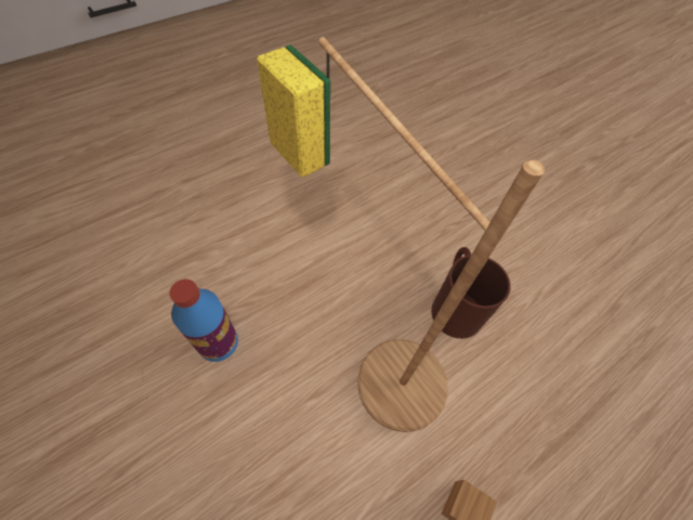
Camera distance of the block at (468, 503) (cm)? Approximately 44.8cm
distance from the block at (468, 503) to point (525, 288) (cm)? Approximately 34.2cm
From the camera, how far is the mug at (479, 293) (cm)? Approximately 60.7cm
